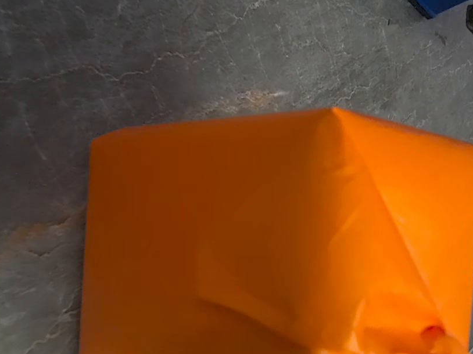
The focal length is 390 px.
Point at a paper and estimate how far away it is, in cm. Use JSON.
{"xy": [257, 241], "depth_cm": 8.9}
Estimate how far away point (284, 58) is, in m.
0.247
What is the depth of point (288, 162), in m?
0.084
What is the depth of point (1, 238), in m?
0.149
